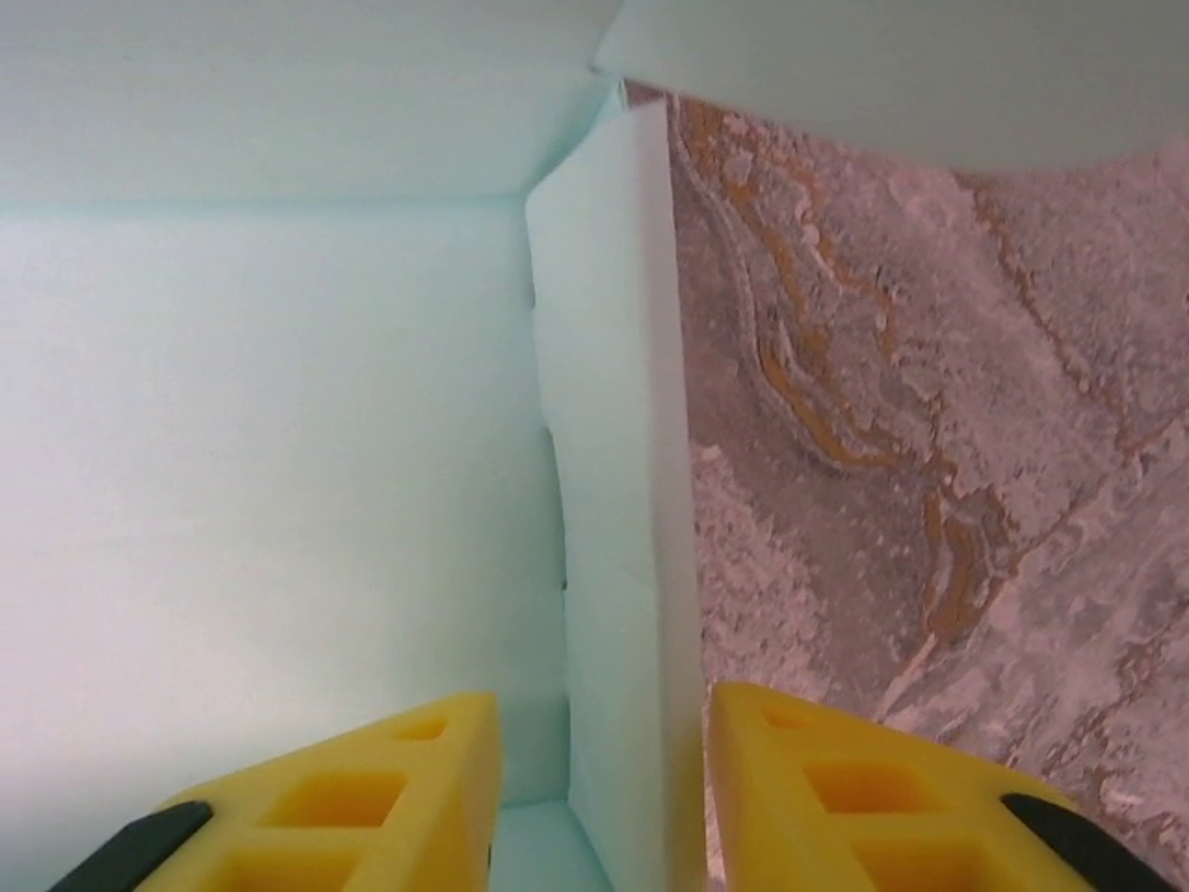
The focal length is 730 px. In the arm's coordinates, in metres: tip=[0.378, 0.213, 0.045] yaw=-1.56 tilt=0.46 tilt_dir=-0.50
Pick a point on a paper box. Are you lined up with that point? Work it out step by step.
Paper box: pixel (344, 469)
Going straight down, the gripper lands at: (605, 721)
Gap right in the image: about -0.034 m
Gap up in the image: about 0.031 m
Image right, in the arm's axes = (cos(yaw), sin(yaw)) = (cos(-1.56), sin(-1.56)) = (0.011, -1.000)
Image up, in the arm's axes = (-sin(yaw), cos(yaw)) = (1.000, 0.011)
Move = gap right * image right + gap up * image up = -0.034 * (0.011, -1.000) + 0.031 * (1.000, 0.011) = (0.031, 0.034) m
New position = tip + move = (0.378, 0.213) + (0.031, 0.034) = (0.409, 0.247) m
Length of the move = sqrt(0.031^2 + 0.034^2) = 0.046 m
Lined up (within 0.02 m)? 0.046 >= 0.02, so no
